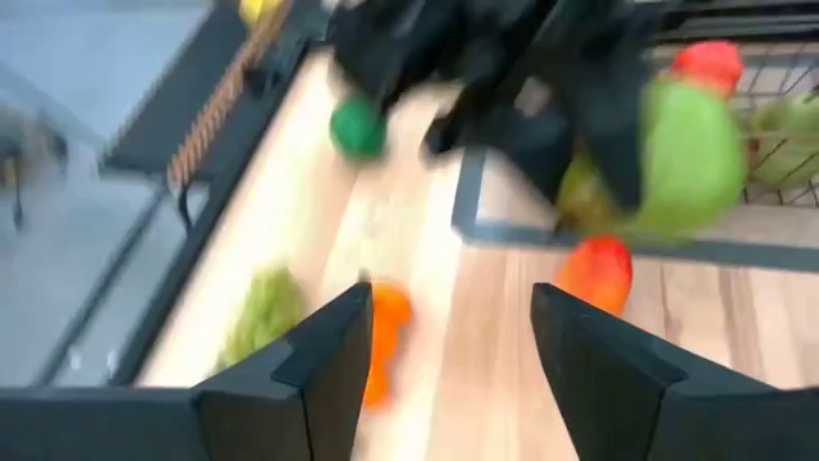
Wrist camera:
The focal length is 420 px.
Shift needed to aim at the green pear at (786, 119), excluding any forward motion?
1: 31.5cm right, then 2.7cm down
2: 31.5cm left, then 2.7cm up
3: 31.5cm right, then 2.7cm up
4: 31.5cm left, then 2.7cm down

3: 31.5cm right, then 2.7cm up

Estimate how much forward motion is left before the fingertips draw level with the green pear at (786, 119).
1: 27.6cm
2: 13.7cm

1: 27.6cm

